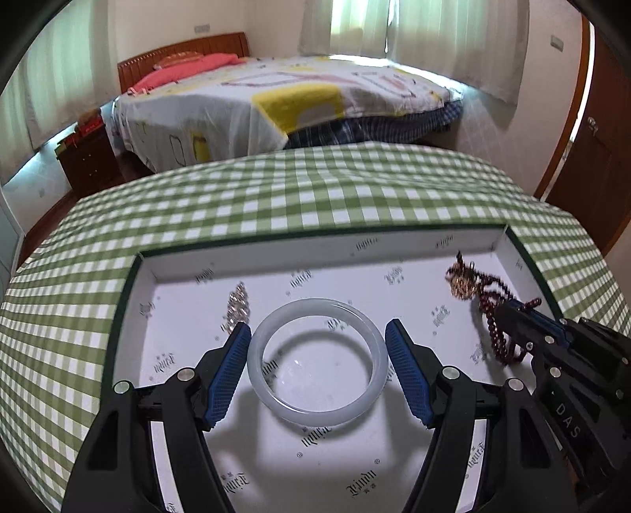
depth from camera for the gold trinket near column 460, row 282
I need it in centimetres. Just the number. 17.2
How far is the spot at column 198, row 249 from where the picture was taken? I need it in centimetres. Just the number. 15.8
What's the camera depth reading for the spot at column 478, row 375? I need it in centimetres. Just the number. 13.1
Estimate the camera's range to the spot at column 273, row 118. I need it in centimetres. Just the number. 35.2
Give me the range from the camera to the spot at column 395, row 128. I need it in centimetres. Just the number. 68.1
